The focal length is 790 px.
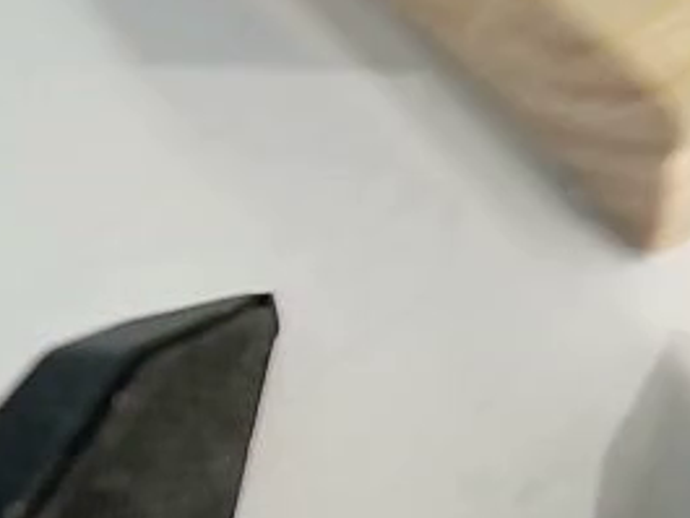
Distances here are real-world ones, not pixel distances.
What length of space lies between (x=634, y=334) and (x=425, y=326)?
0.100 feet

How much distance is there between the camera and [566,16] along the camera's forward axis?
11.1 cm

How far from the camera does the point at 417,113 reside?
0.14m

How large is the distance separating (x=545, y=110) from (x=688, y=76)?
0.090ft

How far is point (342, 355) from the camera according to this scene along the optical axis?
11.0cm

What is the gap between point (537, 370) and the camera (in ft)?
0.35

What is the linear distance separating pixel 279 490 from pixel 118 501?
34 millimetres

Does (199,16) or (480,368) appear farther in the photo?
(199,16)

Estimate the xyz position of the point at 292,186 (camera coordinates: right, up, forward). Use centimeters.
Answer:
(-0.8, 1.1, 12.8)

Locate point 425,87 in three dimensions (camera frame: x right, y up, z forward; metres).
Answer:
(0.015, 0.031, 0.141)

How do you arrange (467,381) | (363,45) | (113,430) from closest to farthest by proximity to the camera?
(113,430) → (467,381) → (363,45)

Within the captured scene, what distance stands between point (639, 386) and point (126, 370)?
0.07 m

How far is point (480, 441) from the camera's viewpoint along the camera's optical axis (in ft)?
0.33

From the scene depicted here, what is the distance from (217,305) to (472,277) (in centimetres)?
4.1

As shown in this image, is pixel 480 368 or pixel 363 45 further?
pixel 363 45

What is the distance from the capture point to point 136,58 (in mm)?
146

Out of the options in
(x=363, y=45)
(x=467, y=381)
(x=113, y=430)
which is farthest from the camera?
(x=363, y=45)

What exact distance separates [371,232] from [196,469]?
0.05 meters

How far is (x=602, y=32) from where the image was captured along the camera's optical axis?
0.352 ft

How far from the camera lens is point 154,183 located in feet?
0.42

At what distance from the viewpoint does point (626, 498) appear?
9.6 cm

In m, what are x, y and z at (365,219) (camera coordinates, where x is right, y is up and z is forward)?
(0.003, 0.006, 0.124)
